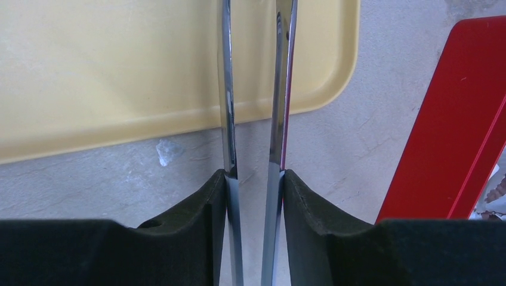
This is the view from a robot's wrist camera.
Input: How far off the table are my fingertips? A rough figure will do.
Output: ~34 mm
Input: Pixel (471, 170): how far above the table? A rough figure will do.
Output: ~55 mm
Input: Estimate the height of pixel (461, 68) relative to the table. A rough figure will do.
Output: ~20 mm
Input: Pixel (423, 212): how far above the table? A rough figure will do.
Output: ~38 mm
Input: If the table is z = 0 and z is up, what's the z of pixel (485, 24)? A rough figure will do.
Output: ~22 mm
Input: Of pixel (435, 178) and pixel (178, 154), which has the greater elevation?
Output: pixel (435, 178)
